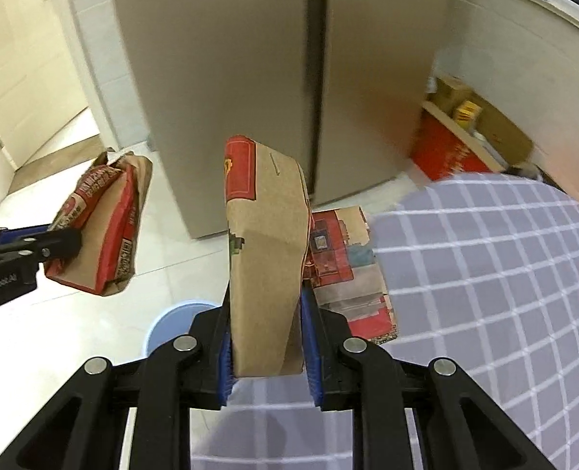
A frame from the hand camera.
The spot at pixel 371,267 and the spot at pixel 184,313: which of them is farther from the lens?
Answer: The spot at pixel 184,313
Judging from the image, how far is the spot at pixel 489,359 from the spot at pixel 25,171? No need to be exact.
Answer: Approx. 216 cm
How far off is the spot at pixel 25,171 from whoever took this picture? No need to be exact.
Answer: Approx. 128 cm
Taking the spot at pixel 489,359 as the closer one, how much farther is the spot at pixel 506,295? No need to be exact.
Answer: Approx. 3 cm
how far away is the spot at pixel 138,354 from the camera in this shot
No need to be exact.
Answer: Approx. 79 cm
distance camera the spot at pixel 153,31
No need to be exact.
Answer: Approx. 45 cm
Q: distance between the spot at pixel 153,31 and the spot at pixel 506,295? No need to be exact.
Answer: Approx. 68 cm
